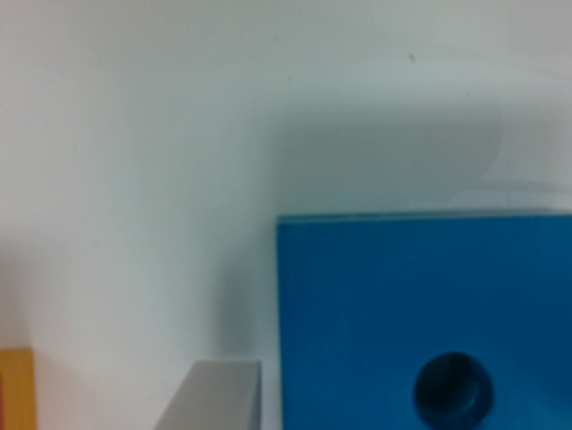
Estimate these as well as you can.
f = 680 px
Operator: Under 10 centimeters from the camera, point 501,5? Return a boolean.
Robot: False
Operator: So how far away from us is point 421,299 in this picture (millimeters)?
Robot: About 136 millimeters.
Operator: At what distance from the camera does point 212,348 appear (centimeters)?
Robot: About 16.4 centimeters.
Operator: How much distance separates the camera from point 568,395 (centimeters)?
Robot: About 13.8 centimeters.
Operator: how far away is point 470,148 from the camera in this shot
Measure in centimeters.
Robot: About 16.4 centimeters.
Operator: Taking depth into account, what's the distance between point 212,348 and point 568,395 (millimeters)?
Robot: About 79 millimeters.
